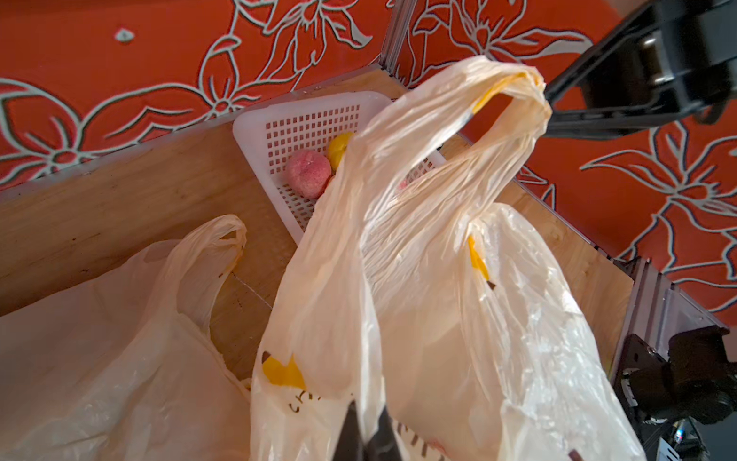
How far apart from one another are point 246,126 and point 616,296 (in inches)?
26.93

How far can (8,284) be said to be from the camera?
330mm

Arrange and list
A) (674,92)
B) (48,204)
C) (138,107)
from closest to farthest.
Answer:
(674,92)
(48,204)
(138,107)

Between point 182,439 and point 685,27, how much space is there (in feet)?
1.61

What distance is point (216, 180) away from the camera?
47.1 cm

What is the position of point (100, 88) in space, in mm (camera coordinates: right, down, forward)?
(-342, -169, 404)

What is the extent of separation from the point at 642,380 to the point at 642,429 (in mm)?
62

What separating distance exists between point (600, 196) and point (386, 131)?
737 mm

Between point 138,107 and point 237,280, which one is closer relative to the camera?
point 237,280

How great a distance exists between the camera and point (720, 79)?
0.18 meters

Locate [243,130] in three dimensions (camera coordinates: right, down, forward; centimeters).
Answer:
(-16.1, -12.1, 40.8)

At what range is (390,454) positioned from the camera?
71 mm

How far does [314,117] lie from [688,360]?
23.22 inches

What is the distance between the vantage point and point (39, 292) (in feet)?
1.09

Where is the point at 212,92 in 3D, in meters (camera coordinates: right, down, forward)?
(-0.258, -0.214, 0.527)

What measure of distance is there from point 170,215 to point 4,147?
0.18 m

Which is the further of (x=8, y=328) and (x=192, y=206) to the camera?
(x=192, y=206)

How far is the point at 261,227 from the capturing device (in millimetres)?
451

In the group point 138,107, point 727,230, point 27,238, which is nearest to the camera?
point 27,238

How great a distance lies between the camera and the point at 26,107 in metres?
0.36

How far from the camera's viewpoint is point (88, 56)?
1.229 feet

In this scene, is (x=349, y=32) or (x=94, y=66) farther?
(x=349, y=32)

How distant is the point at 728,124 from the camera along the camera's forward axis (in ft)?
1.68
